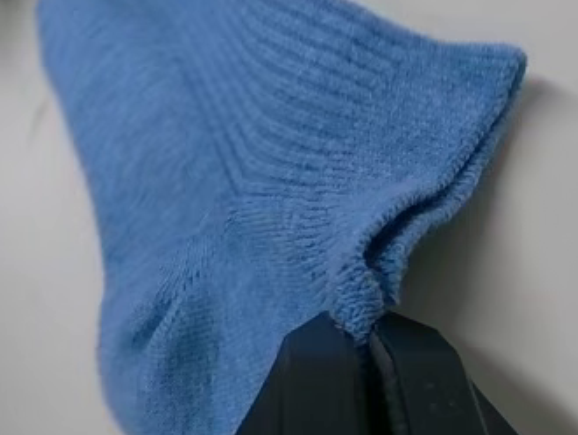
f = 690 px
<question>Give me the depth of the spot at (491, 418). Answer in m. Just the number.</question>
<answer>0.067</answer>
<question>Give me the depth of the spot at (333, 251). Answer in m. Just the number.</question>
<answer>0.107</answer>
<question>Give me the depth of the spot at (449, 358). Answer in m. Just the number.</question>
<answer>0.076</answer>
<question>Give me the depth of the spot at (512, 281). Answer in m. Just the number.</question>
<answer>0.109</answer>
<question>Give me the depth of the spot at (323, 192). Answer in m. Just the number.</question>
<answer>0.121</answer>
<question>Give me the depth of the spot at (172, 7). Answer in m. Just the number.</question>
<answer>0.191</answer>
